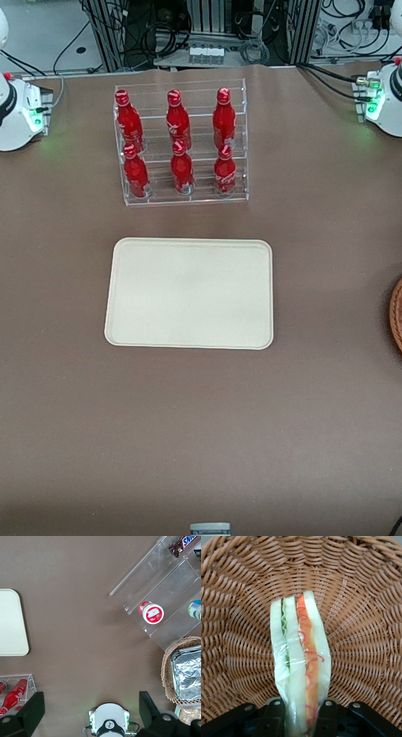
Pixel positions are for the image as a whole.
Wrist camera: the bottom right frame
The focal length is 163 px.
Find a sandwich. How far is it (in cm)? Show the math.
Pixel: (302, 657)
Endpoints: (274, 666), (331, 661)
Size in pixels = sqrt((331 - 274)^2 + (666 - 661)^2) = 57 px
Real size: about 4.7 cm
Depth = focal length * real size / size in pixels = 163 * 4.7 / 57 = 13.4 cm
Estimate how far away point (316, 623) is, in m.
0.15
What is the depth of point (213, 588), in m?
0.17
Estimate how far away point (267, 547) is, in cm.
16.3
